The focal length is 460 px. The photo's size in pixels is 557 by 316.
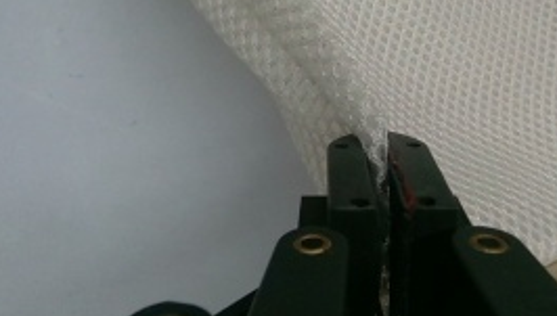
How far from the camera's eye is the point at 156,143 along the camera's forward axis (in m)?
0.173

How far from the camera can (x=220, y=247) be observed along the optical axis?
15.6 cm

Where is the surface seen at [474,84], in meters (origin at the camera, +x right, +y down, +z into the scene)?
(0.074, -0.028, 0.164)

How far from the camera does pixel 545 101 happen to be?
0.534ft

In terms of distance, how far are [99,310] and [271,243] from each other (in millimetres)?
57

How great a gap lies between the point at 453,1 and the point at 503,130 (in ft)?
0.189

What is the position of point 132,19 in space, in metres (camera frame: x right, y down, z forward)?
(-0.061, -0.059, 0.200)

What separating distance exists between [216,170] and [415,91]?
0.078 meters

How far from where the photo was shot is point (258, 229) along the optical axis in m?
0.159

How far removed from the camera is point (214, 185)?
16.6 cm

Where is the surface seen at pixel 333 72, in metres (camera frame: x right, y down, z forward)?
(0.015, -0.023, 0.121)

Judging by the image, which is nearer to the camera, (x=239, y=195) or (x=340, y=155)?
(x=340, y=155)

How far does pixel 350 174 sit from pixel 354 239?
14 mm

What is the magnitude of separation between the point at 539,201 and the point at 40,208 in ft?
0.556

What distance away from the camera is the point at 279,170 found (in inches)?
6.63

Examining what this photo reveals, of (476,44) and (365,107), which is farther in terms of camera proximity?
(476,44)

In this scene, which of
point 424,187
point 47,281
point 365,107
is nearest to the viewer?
point 424,187

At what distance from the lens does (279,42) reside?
0.451 feet

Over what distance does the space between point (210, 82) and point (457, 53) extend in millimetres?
98

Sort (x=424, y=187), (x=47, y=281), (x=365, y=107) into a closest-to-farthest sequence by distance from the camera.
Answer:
(x=424, y=187), (x=365, y=107), (x=47, y=281)

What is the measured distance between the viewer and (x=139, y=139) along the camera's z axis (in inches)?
6.85

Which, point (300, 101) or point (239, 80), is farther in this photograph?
point (239, 80)

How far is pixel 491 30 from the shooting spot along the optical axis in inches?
6.80
